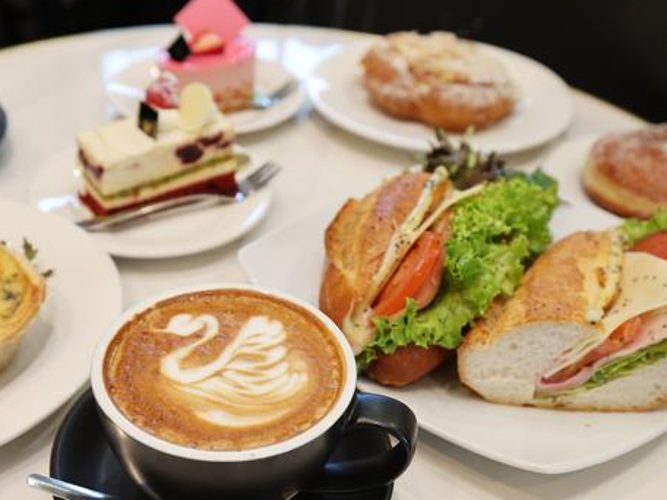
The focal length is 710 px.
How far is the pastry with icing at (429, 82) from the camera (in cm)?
59.0
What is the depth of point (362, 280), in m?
0.380
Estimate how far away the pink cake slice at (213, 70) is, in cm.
59.7
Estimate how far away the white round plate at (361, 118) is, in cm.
60.3
